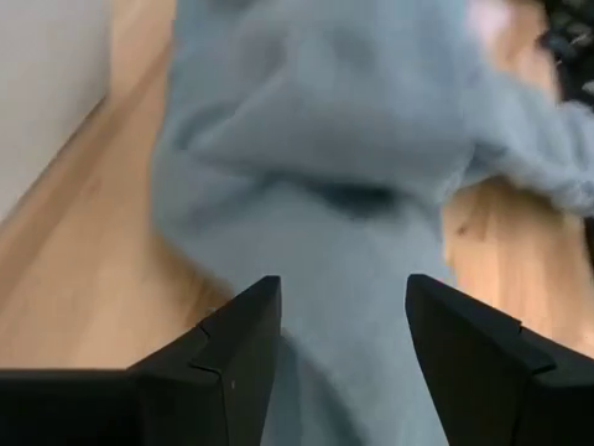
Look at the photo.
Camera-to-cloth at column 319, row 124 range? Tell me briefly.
Looks like 17.3 cm.
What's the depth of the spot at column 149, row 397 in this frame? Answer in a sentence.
The spot at column 149, row 397 sits about 3.9 cm away.
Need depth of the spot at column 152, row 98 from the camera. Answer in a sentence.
Its depth is about 31.8 cm.
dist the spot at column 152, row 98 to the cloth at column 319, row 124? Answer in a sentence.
I'd say 19.9 cm.
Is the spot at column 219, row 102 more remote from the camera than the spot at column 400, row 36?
Yes.
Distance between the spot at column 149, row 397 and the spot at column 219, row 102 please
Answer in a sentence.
It's about 18.5 cm.
